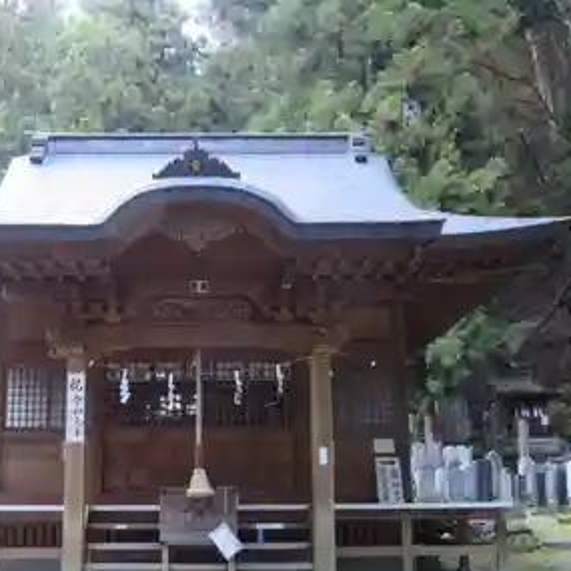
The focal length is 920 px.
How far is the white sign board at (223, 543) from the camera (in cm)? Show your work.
Edge pixels: (216, 527), (237, 555)
True size: about 29.6 cm
Apparent size = sqrt((237 - 216)^2 + (555 - 527)^2) = 35 px
Distance = focal length * true size / apparent size = 920 * 29.6 / 35 = 778.1 cm
